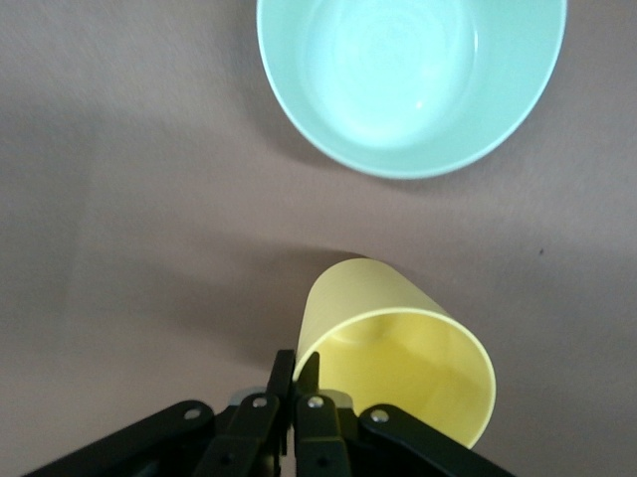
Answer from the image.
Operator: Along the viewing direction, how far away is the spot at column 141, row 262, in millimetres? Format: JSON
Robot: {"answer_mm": 214}
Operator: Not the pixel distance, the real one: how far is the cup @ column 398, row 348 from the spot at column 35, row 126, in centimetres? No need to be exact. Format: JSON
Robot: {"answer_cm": 22}
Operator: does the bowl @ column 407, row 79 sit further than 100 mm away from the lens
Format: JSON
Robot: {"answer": true}
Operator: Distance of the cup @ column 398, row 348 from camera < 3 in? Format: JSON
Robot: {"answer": false}
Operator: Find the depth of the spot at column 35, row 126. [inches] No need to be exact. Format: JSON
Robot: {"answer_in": 8}
